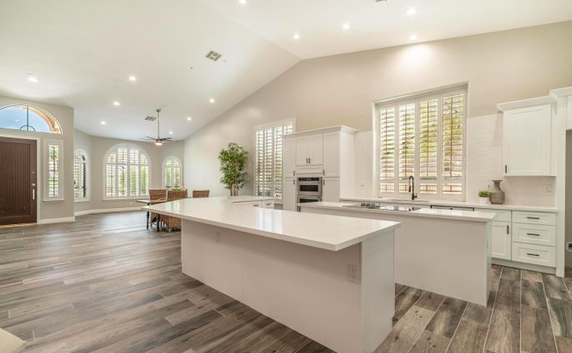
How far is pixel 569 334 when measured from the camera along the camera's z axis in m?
2.09

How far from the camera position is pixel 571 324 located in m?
2.23

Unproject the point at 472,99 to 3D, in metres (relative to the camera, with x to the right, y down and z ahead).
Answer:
(3.09, -1.27, 4.23)

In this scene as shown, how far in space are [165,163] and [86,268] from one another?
27.9 feet

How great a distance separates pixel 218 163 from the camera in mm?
9252

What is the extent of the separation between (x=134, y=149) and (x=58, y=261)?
26.1 ft

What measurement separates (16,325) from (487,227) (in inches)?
173

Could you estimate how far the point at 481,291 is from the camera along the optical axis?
8.37 feet

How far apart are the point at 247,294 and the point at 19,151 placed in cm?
815

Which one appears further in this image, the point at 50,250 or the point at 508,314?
the point at 50,250

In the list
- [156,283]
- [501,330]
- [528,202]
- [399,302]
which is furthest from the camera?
[528,202]

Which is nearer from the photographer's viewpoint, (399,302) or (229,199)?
(399,302)

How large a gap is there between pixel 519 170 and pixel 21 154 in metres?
10.9

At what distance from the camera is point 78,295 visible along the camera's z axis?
2.85 metres

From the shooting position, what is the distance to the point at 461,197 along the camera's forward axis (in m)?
4.41

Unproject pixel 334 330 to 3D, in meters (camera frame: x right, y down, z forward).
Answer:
(0.36, 1.13, 1.91)

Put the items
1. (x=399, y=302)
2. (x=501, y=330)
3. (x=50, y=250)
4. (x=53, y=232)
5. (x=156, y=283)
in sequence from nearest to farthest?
(x=501, y=330) → (x=399, y=302) → (x=156, y=283) → (x=50, y=250) → (x=53, y=232)

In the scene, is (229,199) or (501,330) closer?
(501,330)

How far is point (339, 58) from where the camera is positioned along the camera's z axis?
586 cm

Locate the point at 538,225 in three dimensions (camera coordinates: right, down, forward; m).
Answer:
(3.38, 0.66, 3.43)

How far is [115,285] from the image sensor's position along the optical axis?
10.2 feet

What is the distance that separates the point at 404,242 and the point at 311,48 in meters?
4.62

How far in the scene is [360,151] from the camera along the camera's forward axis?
217 inches
